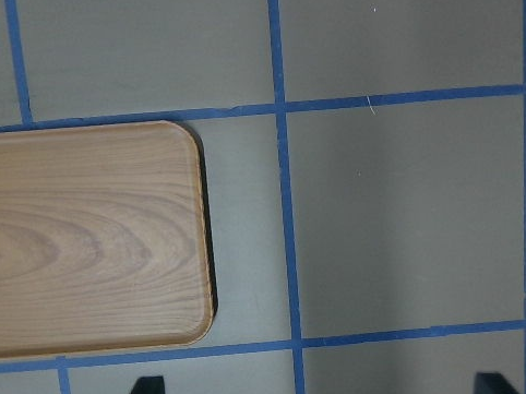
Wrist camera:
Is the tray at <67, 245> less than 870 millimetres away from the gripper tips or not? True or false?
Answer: true
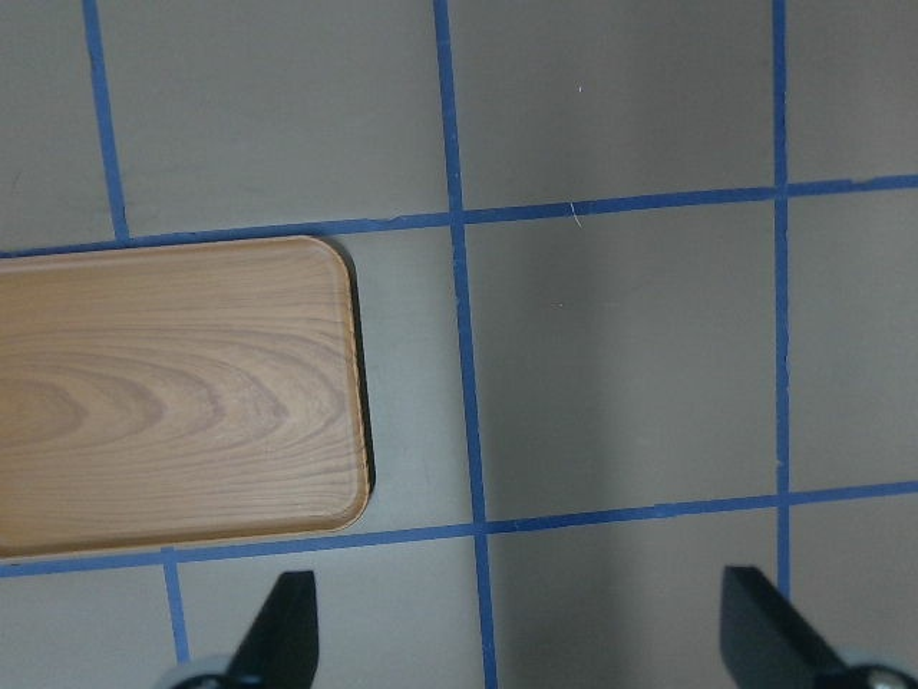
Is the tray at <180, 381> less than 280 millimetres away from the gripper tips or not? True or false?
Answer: false
